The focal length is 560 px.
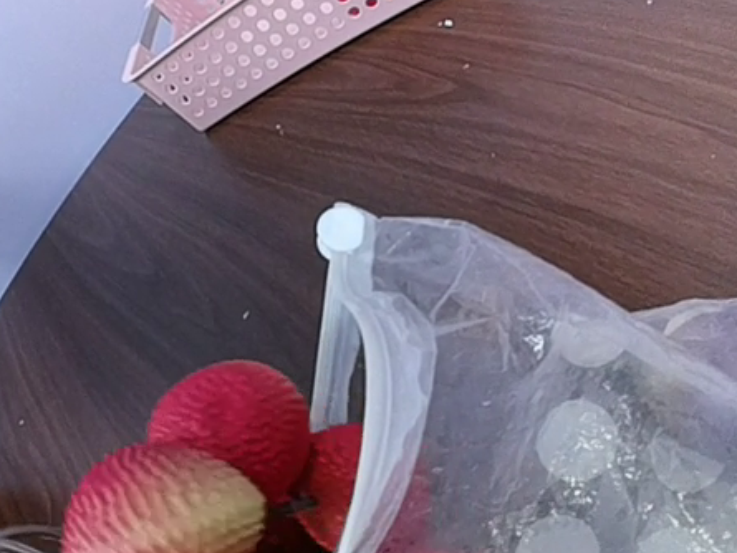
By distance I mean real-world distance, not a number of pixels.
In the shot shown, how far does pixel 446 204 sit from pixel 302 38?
196mm

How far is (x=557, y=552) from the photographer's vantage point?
17.7cm

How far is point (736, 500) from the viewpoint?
0.500 feet

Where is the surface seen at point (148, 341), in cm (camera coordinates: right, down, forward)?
(-14.5, 4.3, 35.0)

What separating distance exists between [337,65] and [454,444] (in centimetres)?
30.1

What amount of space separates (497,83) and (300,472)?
25.5cm

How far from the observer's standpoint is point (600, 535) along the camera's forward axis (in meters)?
0.173

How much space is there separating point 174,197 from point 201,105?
7.7 cm

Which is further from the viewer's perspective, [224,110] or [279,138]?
[224,110]

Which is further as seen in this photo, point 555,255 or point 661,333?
point 555,255

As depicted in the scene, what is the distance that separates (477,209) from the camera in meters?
0.271

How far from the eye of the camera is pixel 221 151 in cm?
41.8

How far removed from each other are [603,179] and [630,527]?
152mm

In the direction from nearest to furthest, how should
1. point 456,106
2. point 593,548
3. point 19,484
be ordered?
1. point 593,548
2. point 456,106
3. point 19,484

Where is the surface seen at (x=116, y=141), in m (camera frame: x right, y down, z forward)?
(-0.264, -0.144, 0.542)

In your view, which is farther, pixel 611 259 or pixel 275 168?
pixel 275 168

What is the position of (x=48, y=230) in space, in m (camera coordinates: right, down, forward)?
(-0.339, -0.050, 0.530)

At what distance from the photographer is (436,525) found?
0.612ft

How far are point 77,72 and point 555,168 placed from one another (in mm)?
549

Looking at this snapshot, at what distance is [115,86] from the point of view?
598 mm

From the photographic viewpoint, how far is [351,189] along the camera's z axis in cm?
32.2

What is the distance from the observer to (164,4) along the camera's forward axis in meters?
0.486

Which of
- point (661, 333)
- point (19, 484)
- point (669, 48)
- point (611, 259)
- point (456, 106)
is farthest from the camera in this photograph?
point (19, 484)
